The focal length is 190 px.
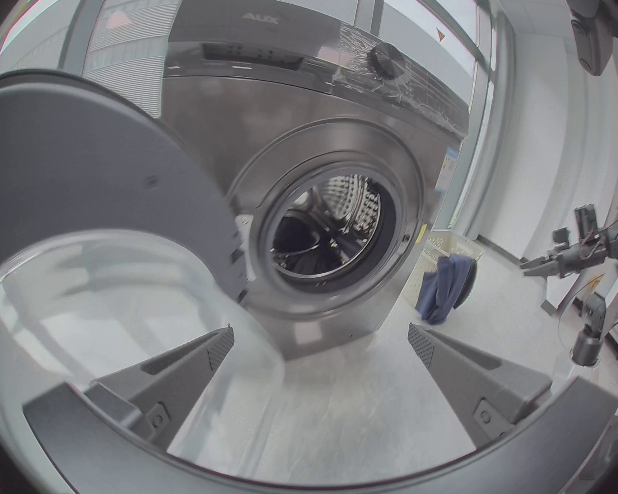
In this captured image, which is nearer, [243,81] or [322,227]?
[243,81]

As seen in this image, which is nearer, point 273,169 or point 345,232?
point 273,169

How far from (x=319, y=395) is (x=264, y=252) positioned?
503mm

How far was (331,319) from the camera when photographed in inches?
19.85

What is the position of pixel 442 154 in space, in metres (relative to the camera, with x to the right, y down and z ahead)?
(0.298, -0.205, 0.329)

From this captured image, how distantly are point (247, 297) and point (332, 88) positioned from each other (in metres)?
0.336

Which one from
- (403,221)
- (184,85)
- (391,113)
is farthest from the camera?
(403,221)

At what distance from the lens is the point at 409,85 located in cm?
21.8

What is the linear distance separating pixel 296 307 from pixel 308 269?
168 millimetres

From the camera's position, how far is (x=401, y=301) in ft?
2.954

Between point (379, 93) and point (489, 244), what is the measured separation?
244.2cm

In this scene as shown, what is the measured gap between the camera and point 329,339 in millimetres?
582

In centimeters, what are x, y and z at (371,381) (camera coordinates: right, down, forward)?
(20.8, 46.7, 54.6)

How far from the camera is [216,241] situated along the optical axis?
0.185 metres

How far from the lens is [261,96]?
18.3cm

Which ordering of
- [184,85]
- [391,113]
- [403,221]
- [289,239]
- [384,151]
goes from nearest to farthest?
[184,85] < [391,113] < [384,151] < [403,221] < [289,239]

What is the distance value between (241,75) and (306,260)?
0.515 m

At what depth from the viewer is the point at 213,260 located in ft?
0.614

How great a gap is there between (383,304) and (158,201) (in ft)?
2.072

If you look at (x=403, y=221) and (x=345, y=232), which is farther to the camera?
(x=345, y=232)

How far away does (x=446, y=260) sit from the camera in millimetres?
624

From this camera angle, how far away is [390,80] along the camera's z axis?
0.673ft

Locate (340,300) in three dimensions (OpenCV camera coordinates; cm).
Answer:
(8.1, 14.0, 47.7)
